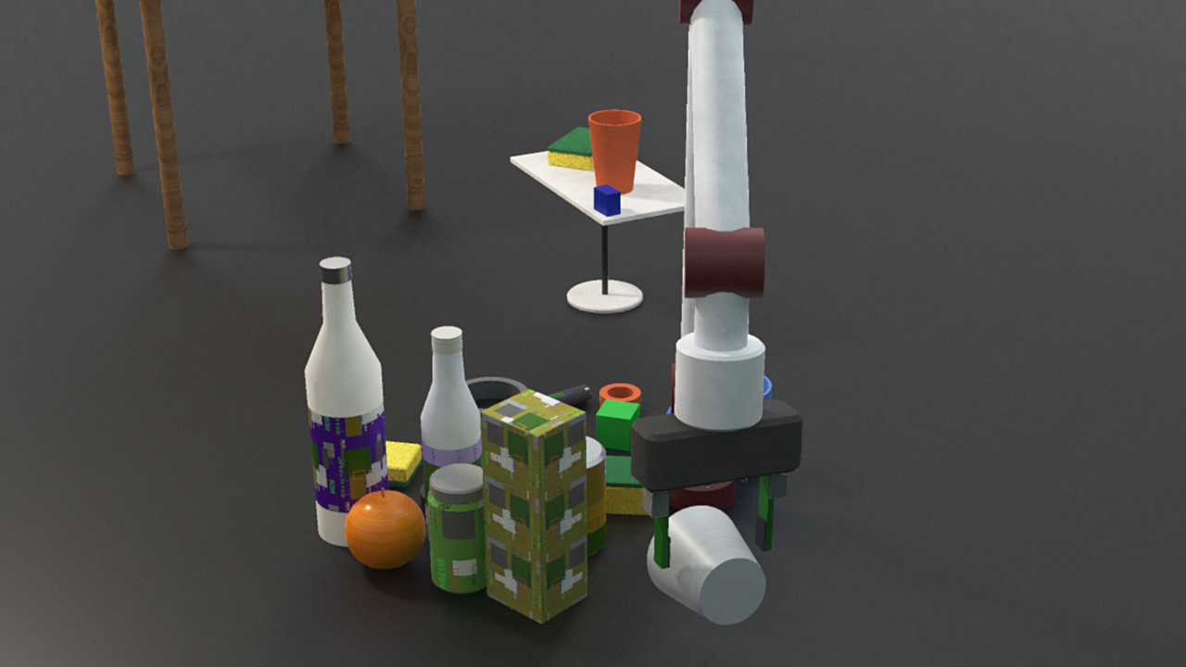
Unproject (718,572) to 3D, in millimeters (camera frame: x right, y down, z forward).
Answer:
(107, 204, 1426)

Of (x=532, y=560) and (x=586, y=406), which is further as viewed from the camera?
(x=586, y=406)

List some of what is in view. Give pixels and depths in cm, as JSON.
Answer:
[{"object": "cup", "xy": [710, 567], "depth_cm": 142.6}, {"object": "box", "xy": [535, 504], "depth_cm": 154.5}]

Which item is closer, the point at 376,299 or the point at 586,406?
the point at 586,406

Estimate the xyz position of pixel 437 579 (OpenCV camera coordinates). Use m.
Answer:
(-0.153, 0.242, 1.642)

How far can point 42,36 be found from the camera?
12.012ft

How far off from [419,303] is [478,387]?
31.3 centimetres

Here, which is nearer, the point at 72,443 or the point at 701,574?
the point at 701,574

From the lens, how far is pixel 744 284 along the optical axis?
1361 mm

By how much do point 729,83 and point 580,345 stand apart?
2.611ft

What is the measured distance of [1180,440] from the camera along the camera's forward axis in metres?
1.93

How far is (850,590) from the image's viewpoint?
164.7 centimetres

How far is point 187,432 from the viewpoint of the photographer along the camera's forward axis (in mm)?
1960

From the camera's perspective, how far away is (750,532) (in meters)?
1.75

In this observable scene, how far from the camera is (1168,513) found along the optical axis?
5.833ft

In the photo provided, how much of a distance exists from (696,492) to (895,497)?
22.5 centimetres

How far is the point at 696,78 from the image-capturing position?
1439mm

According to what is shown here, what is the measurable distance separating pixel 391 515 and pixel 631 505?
0.886 feet
